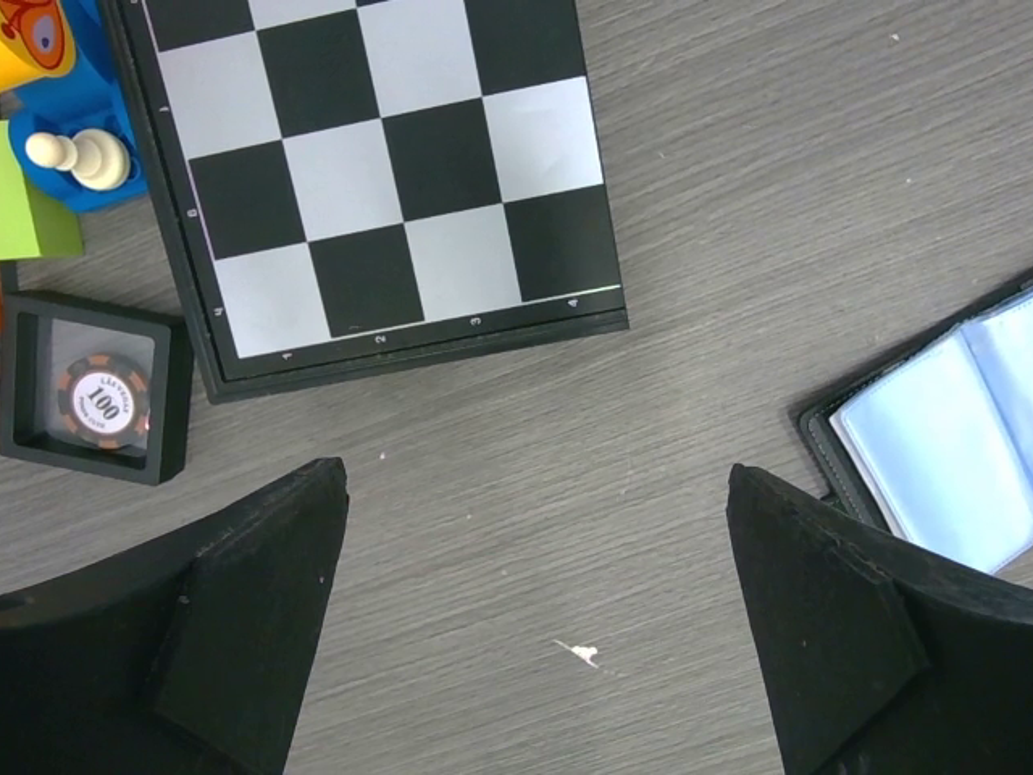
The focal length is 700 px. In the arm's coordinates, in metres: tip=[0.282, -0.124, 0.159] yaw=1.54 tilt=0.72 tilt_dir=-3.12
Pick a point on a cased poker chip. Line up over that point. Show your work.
Cased poker chip: at (102, 383)
Going straight down, the gripper lands at: (553, 378)
Gap right in the picture: about -0.189 m
Gap up in the picture: about -0.003 m
Picture right, in the arm's axes = (cos(yaw), sin(yaw)) = (cos(1.54), sin(1.54)) = (0.031, 1.000)
Picture up, in the arm's axes = (-sin(yaw), cos(yaw)) = (-1.000, 0.031)
Move = gap right * picture right + gap up * picture up = -0.189 * (0.031, 1.000) + (-0.003) * (-1.000, 0.031) = (-0.003, -0.189) m
New position = tip + move = (0.282, -0.124) + (-0.003, -0.189) = (0.279, -0.313) m
Length of the move = sqrt((-0.003)^2 + (-0.189)^2) = 0.189 m
Lined up already (within 0.02 m)? 0.189 >= 0.02, so no
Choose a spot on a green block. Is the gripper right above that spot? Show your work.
Green block: at (26, 226)
Going straight down, the gripper lands at: (553, 378)
Gap right in the picture: about -0.201 m
Gap up in the picture: about 0.061 m
Picture right, in the arm's axes = (cos(yaw), sin(yaw)) = (cos(1.54), sin(1.54)) = (0.031, 1.000)
Picture up, in the arm's axes = (-sin(yaw), cos(yaw)) = (-1.000, 0.031)
Move = gap right * picture right + gap up * picture up = -0.201 * (0.031, 1.000) + 0.061 * (-1.000, 0.031) = (-0.067, -0.199) m
New position = tip + move = (0.282, -0.124) + (-0.067, -0.199) = (0.215, -0.323) m
Length of the move = sqrt((-0.067)^2 + (-0.199)^2) = 0.210 m
Lined up (within 0.02 m)? 0.210 >= 0.02, so no
